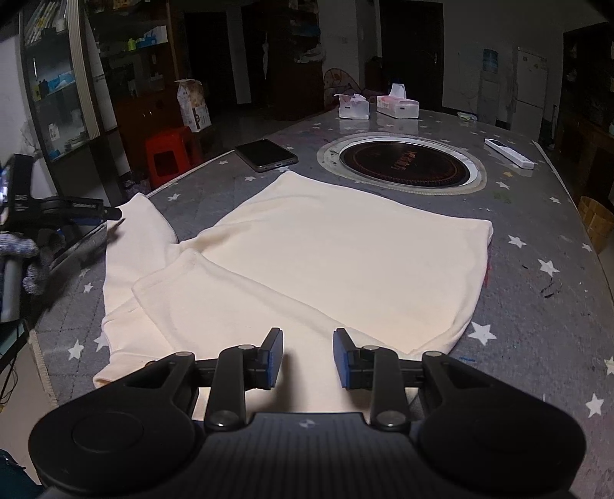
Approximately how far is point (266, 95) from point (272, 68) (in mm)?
588

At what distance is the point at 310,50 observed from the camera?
322.7 cm

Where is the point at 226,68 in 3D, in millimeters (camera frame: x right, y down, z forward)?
(-1414, -3487, 4016)

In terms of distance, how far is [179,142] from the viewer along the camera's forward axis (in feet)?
5.50

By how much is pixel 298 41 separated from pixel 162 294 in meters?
4.15

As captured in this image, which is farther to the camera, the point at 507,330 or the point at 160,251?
the point at 160,251

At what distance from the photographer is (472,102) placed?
11.385ft

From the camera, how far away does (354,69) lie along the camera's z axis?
3387mm

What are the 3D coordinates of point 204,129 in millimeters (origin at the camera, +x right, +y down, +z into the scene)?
(-835, -1106, 2028)

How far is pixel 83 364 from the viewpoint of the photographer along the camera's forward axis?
0.18 meters

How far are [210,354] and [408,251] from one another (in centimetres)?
19.5

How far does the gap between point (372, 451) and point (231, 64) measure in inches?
217.49

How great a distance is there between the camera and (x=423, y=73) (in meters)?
3.57

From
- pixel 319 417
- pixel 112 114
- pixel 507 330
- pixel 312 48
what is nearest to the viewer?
pixel 319 417

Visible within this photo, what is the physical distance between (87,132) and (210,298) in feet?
5.65

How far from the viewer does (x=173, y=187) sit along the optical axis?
0.44 meters

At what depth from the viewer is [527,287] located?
0.22 meters

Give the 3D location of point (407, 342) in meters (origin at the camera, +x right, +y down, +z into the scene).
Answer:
(0.070, 0.053, 0.184)

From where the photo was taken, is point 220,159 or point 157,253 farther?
point 220,159

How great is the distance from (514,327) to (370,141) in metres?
0.49

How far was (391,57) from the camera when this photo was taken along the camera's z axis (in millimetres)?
3614

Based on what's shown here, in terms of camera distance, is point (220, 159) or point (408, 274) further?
point (220, 159)

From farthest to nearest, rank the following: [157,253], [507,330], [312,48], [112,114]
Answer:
[312,48]
[112,114]
[157,253]
[507,330]
